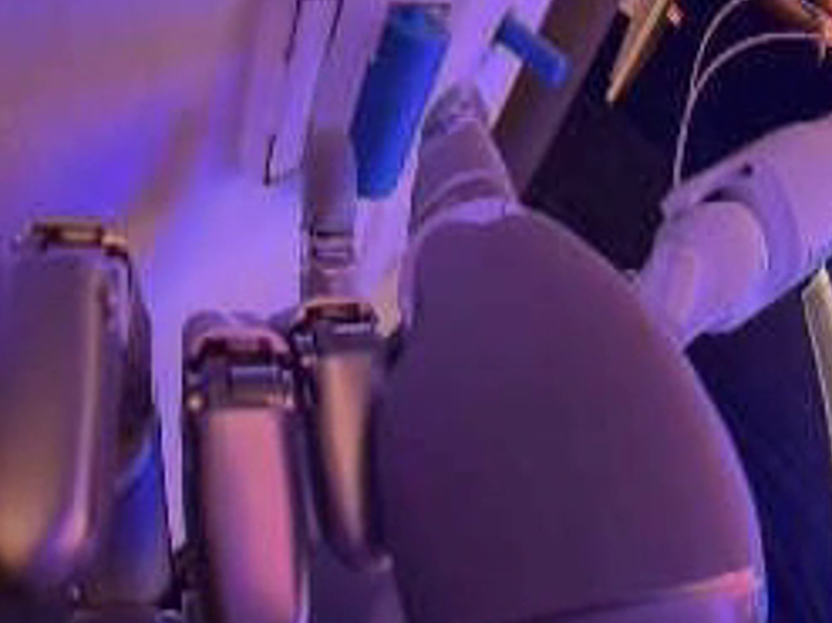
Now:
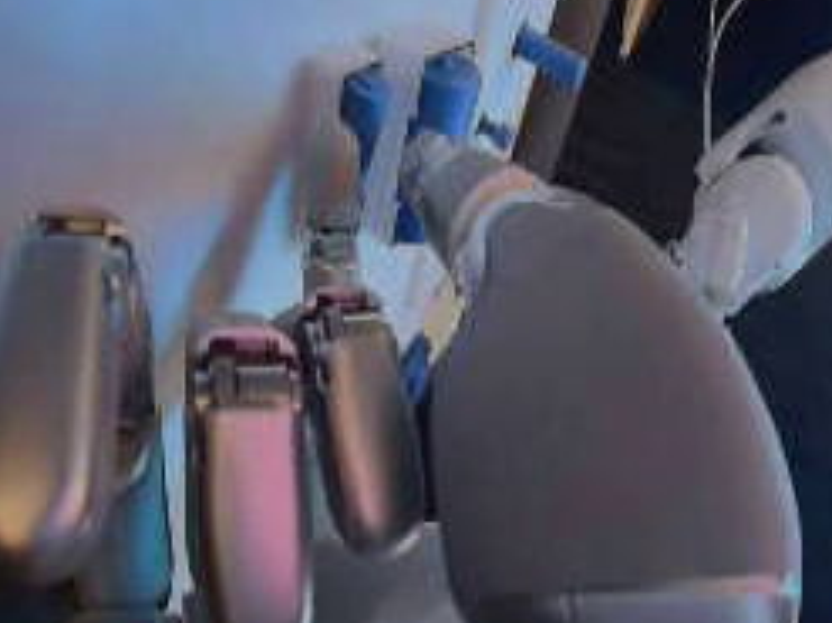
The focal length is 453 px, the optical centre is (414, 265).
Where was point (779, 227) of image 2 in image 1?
[734, 271]
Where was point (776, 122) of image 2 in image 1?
[743, 175]
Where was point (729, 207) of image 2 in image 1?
[688, 242]
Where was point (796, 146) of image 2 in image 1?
[760, 200]
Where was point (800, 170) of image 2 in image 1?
[760, 222]
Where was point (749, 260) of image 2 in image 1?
[702, 296]
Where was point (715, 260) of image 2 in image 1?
[670, 291]
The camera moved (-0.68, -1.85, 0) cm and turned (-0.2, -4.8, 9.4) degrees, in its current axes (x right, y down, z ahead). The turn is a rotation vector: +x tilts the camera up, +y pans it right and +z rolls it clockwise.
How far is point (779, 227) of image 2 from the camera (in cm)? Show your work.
In image 1: (734, 271)
Lens distortion: too large to triangulate
Depth by eye ≈ 28.2 cm
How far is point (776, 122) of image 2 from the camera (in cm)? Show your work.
In image 1: (743, 175)
Lens distortion: too large to triangulate
Depth by eye ≈ 30.0 cm
